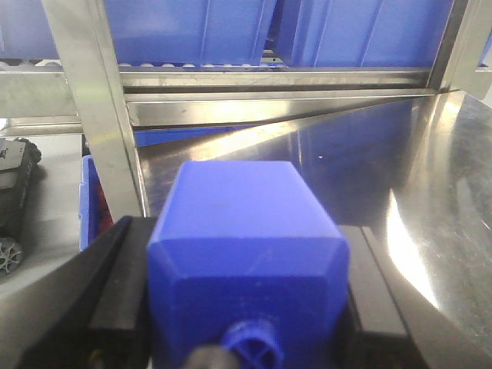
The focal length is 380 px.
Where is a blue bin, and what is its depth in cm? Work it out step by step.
Pixel: (324, 32)
Edge pixels: (278, 33), (443, 33)
Size in pixels = 443 - 278 = 165 px
True size: about 28.8 cm
Depth = focal length * true size / size in pixels = 380 * 28.8 / 165 = 66.3 cm
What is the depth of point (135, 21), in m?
0.576
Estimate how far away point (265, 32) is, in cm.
67.0
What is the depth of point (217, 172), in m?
0.125
